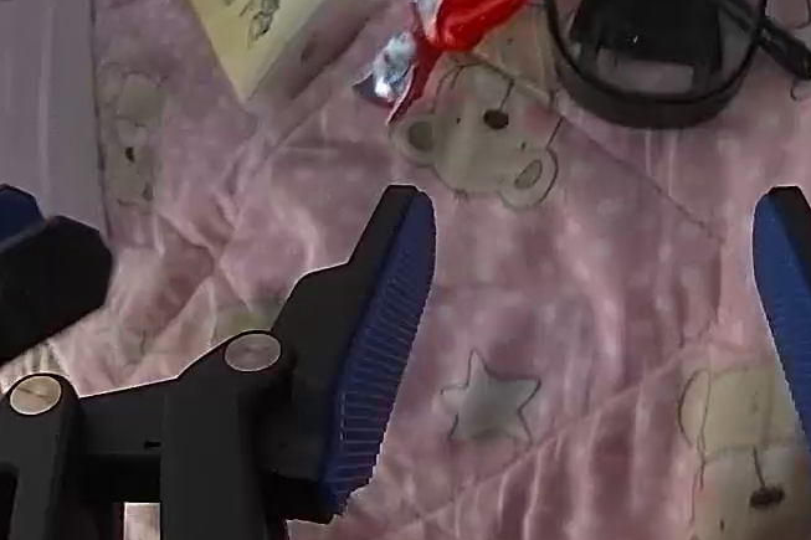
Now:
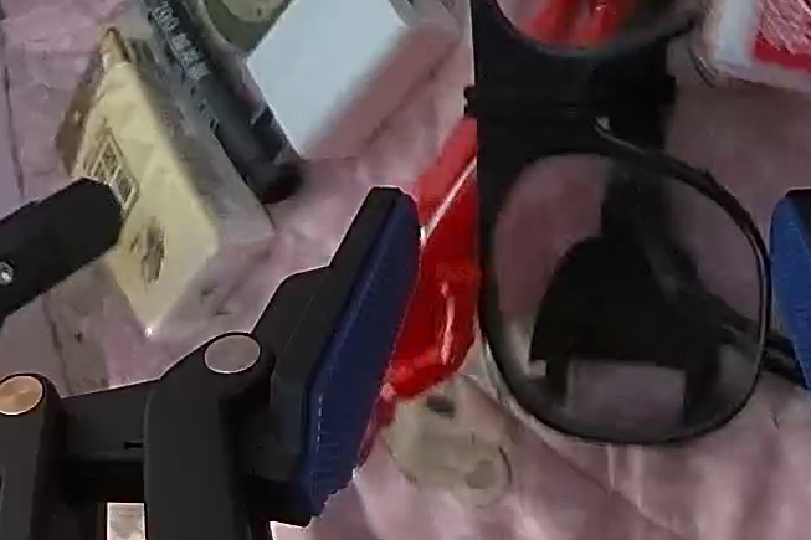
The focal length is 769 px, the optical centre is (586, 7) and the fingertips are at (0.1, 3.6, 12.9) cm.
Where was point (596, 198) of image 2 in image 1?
out of view
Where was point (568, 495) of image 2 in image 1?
[607, 187]
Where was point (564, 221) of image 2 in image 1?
out of view
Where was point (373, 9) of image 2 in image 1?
out of view
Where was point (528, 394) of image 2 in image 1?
[575, 58]
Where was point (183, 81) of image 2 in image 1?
out of view
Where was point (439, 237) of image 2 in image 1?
out of view
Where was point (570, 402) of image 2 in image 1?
[609, 69]
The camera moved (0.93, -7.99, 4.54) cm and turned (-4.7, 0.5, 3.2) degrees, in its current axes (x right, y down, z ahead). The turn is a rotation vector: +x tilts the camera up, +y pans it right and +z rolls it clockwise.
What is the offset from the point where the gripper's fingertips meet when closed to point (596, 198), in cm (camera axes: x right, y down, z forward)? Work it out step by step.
Match in image 1: out of view, so can't triangulate
Estimated depth ≈ 12.8 cm
Right of the camera = (x - centre x) × depth / focal length = (596 - 586) × 12.8 / 769 = 0.2 cm
Down from the camera = (y - centre y) × depth / focal length = (198 - 7) × 12.8 / 769 = 3.2 cm
Offset = (right, down, depth) - fingertips = (0.2, 3.2, 12.8) - (0.1, 3.6, 12.9) = (0.1, -0.4, -0.1) cm
If I closed now, would that point be between the fingertips? yes
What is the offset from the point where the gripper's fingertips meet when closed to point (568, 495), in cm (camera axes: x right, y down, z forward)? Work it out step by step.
Match in image 1: (607, 187)
Lens distortion: too large to triangulate
Estimated depth ≈ 14.6 cm
Right of the camera ≈ -0.4 cm
Down from the camera ≈ 10.9 cm
Offset = (right, down, depth) - fingertips = (-0.4, 10.9, 14.6) - (0.1, 3.6, 12.9) = (-0.5, 7.3, 1.7) cm
If I closed now, would that point be between the fingertips? no
